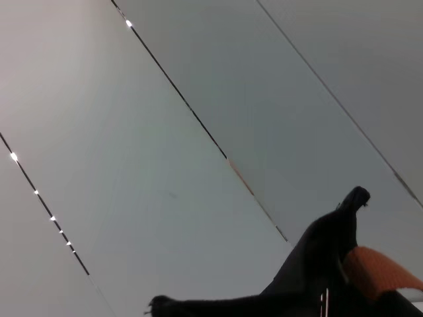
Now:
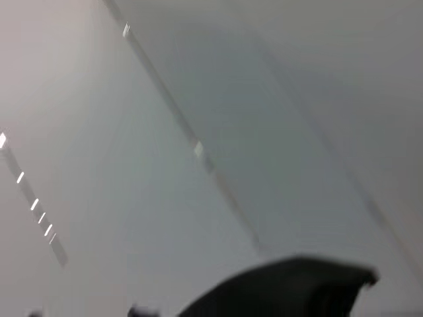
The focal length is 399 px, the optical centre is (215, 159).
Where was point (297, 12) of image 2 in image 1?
out of view
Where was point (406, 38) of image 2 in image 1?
out of view
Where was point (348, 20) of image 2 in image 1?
out of view
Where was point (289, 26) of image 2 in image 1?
out of view
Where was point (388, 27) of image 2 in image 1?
out of view
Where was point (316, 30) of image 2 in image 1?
out of view
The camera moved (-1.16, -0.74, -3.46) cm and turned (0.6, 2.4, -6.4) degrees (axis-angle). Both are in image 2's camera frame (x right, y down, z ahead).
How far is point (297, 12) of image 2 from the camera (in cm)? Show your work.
Same point in image 1: out of view, so can't triangulate
Depth by eye: about 55.0 cm
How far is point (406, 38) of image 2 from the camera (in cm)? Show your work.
Same point in image 1: out of view, so can't triangulate
Depth by eye: about 49.2 cm
